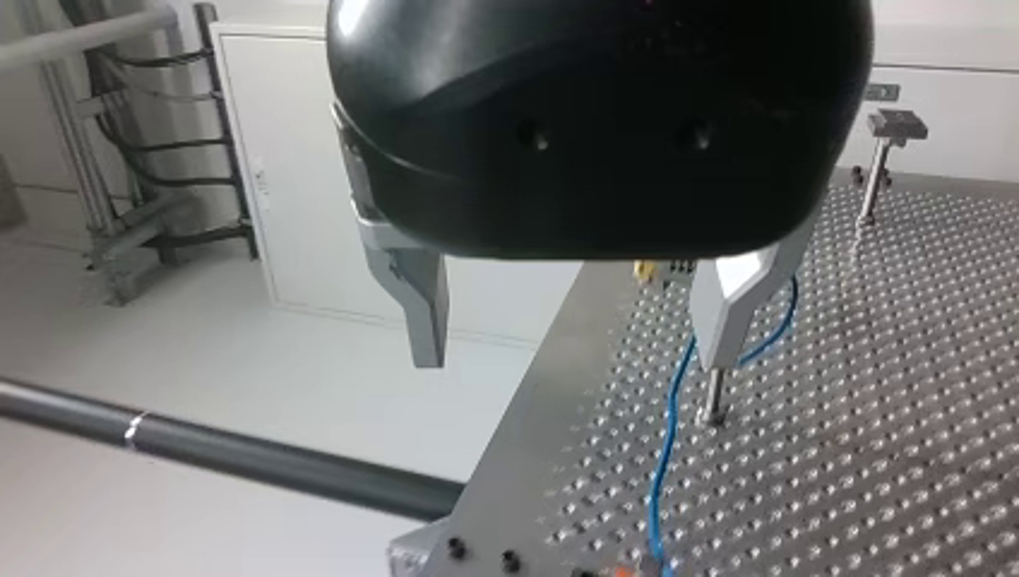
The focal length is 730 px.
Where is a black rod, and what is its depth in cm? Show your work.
Pixel: (404, 494)
Edge pixels: (223, 472), (232, 432)
Apparent size = sqrt((232 - 223)^2 + (472 - 432)^2) = 41 px
Actual size ≈ 2.7 cm
Distance = focal length * actual size / apparent size = 730 * 2.7 / 41 = 48.1 cm
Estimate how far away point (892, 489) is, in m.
0.43
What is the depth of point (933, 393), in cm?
50.6
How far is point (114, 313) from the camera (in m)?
1.99
